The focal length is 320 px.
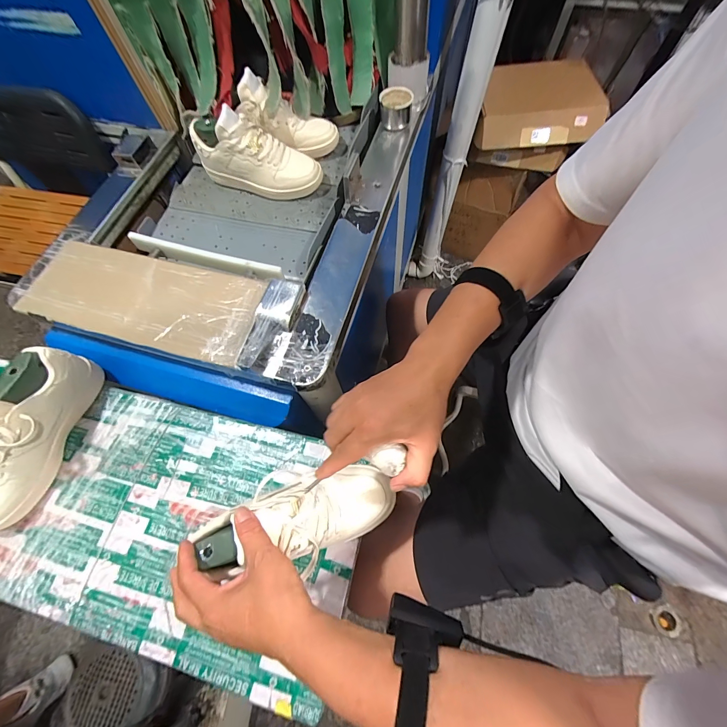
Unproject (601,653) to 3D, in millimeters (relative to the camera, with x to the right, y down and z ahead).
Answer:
(697, 849, 936)

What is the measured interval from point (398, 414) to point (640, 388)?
18.6 centimetres

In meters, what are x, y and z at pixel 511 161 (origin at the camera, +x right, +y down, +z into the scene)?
(0.490, -0.669, 1.057)

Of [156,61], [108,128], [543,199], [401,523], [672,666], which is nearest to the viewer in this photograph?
[543,199]

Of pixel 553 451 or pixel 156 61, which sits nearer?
pixel 553 451

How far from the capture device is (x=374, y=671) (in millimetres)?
250

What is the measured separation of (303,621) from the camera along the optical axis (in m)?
0.28

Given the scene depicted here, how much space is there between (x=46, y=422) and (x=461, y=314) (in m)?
0.61

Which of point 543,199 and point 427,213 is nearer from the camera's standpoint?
point 543,199

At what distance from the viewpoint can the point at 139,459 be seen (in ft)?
1.68

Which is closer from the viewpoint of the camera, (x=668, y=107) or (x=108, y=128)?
(x=668, y=107)

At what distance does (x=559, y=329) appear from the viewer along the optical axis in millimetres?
297

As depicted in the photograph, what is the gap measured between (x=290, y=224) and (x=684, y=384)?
66.9 centimetres

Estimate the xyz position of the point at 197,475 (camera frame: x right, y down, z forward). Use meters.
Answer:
(-0.258, 0.174, 0.498)

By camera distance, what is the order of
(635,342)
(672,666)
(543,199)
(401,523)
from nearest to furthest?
(635,342), (543,199), (401,523), (672,666)

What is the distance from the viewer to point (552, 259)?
34.4 cm

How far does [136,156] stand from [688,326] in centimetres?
91.9

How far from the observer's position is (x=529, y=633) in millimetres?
957

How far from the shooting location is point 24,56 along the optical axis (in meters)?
0.69

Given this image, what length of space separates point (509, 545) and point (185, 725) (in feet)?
2.10

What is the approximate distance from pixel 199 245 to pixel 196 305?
215 millimetres

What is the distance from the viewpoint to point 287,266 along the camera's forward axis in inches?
25.47

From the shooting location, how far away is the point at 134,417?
1.768 feet
